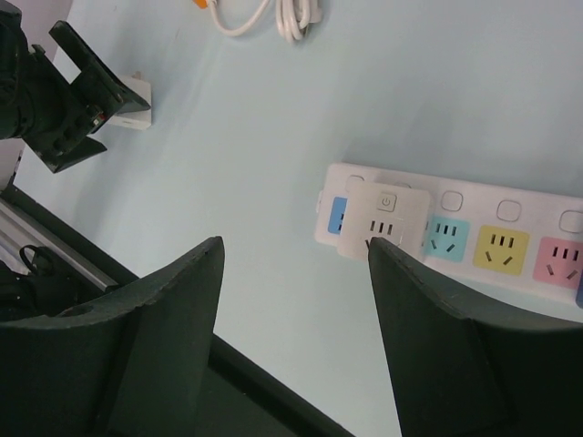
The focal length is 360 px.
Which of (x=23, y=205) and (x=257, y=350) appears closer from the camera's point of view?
(x=257, y=350)

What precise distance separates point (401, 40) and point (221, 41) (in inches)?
9.18

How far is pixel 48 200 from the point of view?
1.865ft

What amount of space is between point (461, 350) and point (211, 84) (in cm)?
46.6

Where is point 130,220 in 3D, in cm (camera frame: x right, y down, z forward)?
(-24.1, 1.8, 49.6)

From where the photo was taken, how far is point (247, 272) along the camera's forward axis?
413 millimetres

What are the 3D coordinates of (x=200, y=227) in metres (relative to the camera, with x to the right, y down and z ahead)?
(-0.128, 0.024, 0.448)

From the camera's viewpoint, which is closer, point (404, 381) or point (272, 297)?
point (404, 381)

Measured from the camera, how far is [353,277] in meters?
0.365

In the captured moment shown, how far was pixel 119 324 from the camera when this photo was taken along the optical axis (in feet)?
0.232

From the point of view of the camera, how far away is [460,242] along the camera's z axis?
28.6 centimetres

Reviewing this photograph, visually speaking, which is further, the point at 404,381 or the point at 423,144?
the point at 423,144

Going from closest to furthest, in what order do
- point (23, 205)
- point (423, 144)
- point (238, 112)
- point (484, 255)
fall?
point (484, 255) → point (423, 144) → point (238, 112) → point (23, 205)

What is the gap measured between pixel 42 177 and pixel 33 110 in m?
0.301

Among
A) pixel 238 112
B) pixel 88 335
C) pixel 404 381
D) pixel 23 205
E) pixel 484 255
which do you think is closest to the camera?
pixel 88 335

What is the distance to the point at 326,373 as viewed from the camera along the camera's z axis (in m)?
0.363

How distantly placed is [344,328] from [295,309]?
0.057 m

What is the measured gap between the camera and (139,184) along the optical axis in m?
0.498

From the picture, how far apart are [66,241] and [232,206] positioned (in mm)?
293

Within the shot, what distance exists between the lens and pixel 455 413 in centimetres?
7.9

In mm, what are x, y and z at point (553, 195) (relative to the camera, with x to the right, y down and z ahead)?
(185, -8, 266)

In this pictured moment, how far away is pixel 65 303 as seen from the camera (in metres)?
0.456

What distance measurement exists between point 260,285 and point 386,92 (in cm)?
24.8
